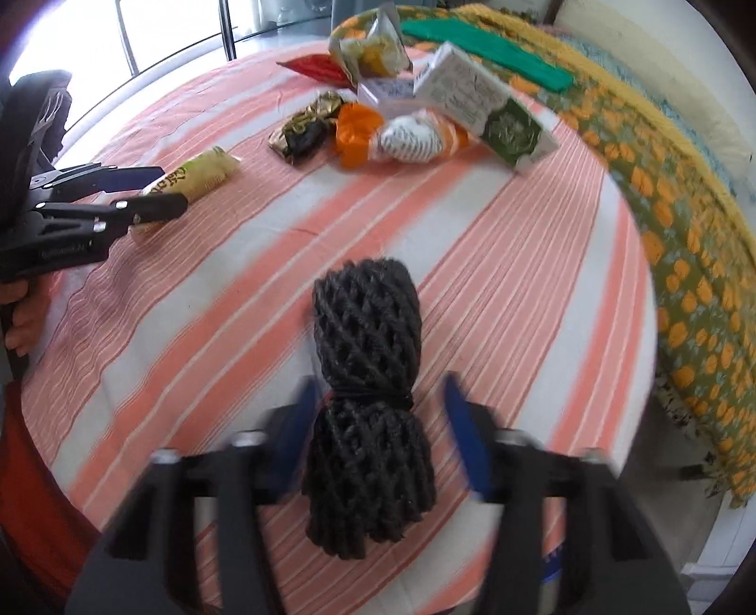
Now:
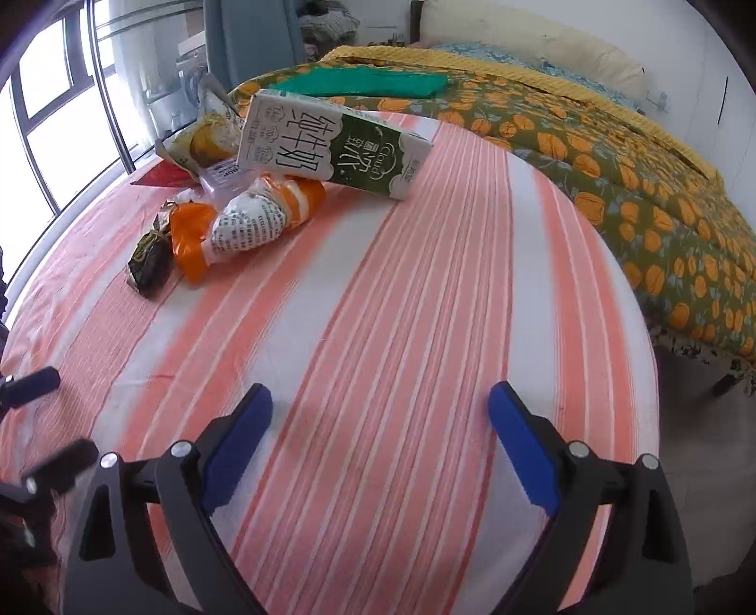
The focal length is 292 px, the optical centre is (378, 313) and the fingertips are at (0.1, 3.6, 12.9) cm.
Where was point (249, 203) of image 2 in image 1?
[418, 127]
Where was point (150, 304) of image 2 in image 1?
[294, 171]
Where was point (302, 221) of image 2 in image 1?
[448, 157]
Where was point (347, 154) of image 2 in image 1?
[499, 124]
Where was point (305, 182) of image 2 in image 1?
[458, 129]
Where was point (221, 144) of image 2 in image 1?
[386, 65]
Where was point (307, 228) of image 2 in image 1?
[447, 163]
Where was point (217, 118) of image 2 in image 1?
[390, 43]
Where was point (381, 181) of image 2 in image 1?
[513, 155]
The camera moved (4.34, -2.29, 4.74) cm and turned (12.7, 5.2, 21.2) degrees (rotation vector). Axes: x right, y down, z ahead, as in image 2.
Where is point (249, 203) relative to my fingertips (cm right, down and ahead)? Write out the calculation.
Same point in image 1: (418, 127)
Lens distortion: too large to triangulate
Estimated depth: about 14.5 cm
Right of the camera: about -7.3 cm
Down from the camera: about -6.2 cm
From the fingertips = (right, down, depth) - fingertips = (-7.3, -6.2, 14.5) - (0.1, 3.6, 12.9) = (-7.4, -9.8, 1.6) cm
If I closed now, would that point be between the fingertips? no
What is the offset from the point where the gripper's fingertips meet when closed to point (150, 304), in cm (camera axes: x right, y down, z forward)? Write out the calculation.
Same point in image 1: (294, 171)
Lens distortion: too large to triangulate
Estimated depth: about 14.4 cm
Right of the camera: about -14.5 cm
Down from the camera: about -0.6 cm
From the fingertips = (right, down, depth) - fingertips = (-14.5, -0.6, 14.4) - (0.1, 3.6, 12.9) = (-14.6, -4.2, 1.5) cm
If I closed now, would that point be between the fingertips? no
